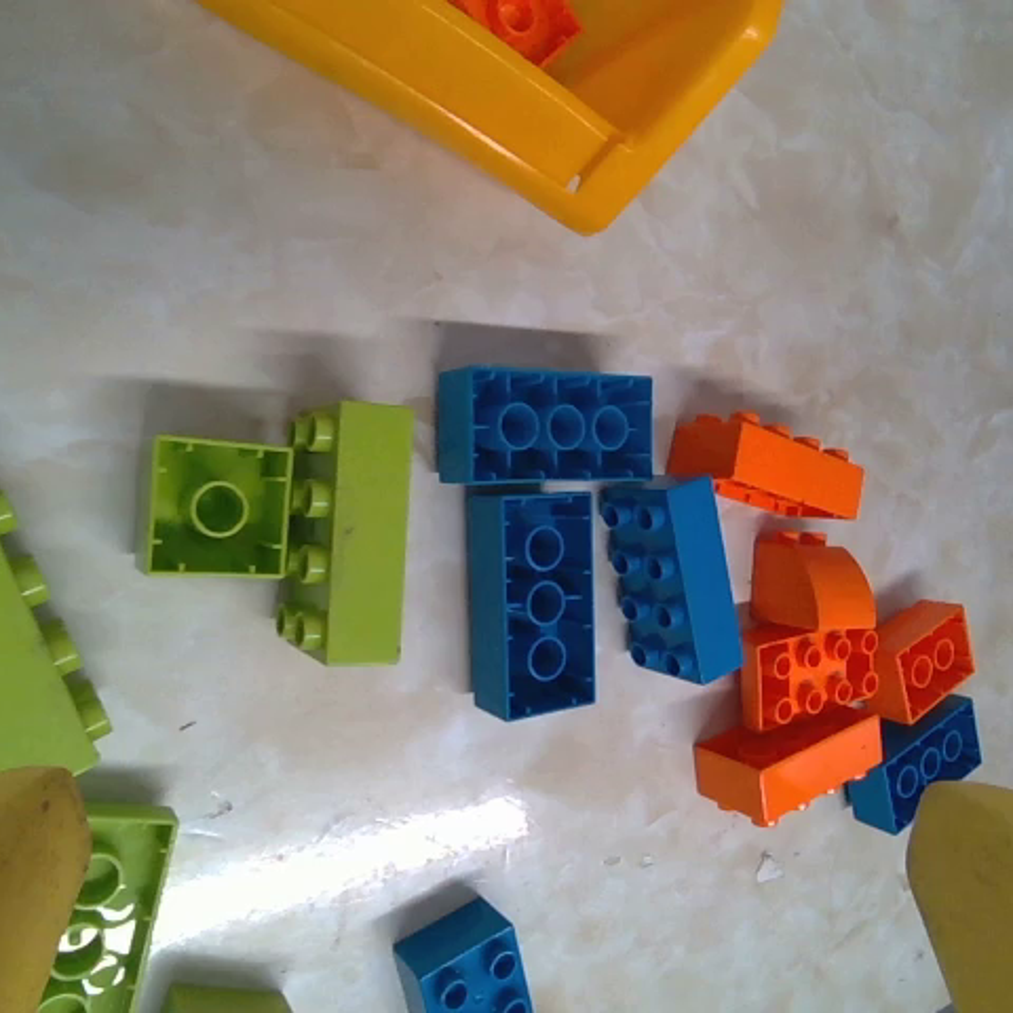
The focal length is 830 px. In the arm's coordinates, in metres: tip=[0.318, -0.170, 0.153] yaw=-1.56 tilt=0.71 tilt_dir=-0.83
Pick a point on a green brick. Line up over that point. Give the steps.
Green brick: pixel (218, 494)
Where the gripper would land: (205, 643)
Offset right in the image ≈ -0.002 m
Offset up in the image ≈ 0.037 m
Image right, in the arm's axes = (cos(yaw), sin(yaw)) = (cos(-1.56), sin(-1.56)) = (0.011, -1.000)
Image up, in the arm's axes = (-sin(yaw), cos(yaw)) = (1.000, 0.011)
Move = offset right * image right + offset up * image up = -0.002 * (0.011, -1.000) + 0.037 * (1.000, 0.011) = (0.037, 0.002) m
New position = tip + move = (0.318, -0.170) + (0.037, 0.002) = (0.355, -0.168) m
Length of the move = sqrt(0.037^2 + 0.002^2) = 0.037 m
Lined up to begin with (within 0.02 m)? 0.037 >= 0.02, so no
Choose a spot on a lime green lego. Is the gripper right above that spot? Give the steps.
Lime green lego: pixel (340, 613)
Where the gripper would land: (205, 643)
Offset right in the image ≈ 0.024 m
Offset up in the image ≈ 0.010 m
Image right, in the arm's axes = (cos(yaw), sin(yaw)) = (cos(-1.56), sin(-1.56)) = (0.011, -1.000)
Image up, in the arm's axes = (-sin(yaw), cos(yaw)) = (1.000, 0.011)
Move = offset right * image right + offset up * image up = 0.024 * (0.011, -1.000) + 0.010 * (1.000, 0.011) = (0.010, -0.024) m
New position = tip + move = (0.318, -0.170) + (0.010, -0.024) = (0.328, -0.194) m
Length of the move = sqrt(0.010^2 + (-0.024)^2) = 0.026 m
Lined up (within 0.02 m)? 0.026 >= 0.02, so no
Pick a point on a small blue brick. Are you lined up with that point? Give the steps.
Small blue brick: pixel (509, 423)
Where the gripper would land: (205, 643)
Offset right in the image ≈ 0.080 m
Offset up in the image ≈ 0.059 m
Image right, in the arm's axes = (cos(yaw), sin(yaw)) = (cos(-1.56), sin(-1.56)) = (0.011, -1.000)
Image up, in the arm's axes = (-sin(yaw), cos(yaw)) = (1.000, 0.011)
Move = offset right * image right + offset up * image up = 0.080 * (0.011, -1.000) + 0.059 * (1.000, 0.011) = (0.060, -0.079) m
New position = tip + move = (0.318, -0.170) + (0.060, -0.079) = (0.378, -0.249) m
Length of the move = sqrt(0.060^2 + (-0.079)^2) = 0.099 m
Lined up (within 0.02 m)? 0.099 >= 0.02, so no
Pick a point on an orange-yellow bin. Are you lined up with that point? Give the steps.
Orange-yellow bin: pixel (575, 136)
Where the gripper would land: (205, 643)
Offset right in the image ≈ 0.081 m
Offset up in the image ≈ 0.131 m
Image right, in the arm's axes = (cos(yaw), sin(yaw)) = (cos(-1.56), sin(-1.56)) = (0.011, -1.000)
Image up, in the arm's axes = (-sin(yaw), cos(yaw)) = (1.000, 0.011)
Move = offset right * image right + offset up * image up = 0.081 * (0.011, -1.000) + 0.131 * (1.000, 0.011) = (0.132, -0.080) m
New position = tip + move = (0.318, -0.170) + (0.132, -0.080) = (0.450, -0.250) m
Length of the move = sqrt(0.132^2 + (-0.080)^2) = 0.154 m
Lined up (within 0.02 m)? 0.154 >= 0.02, so no
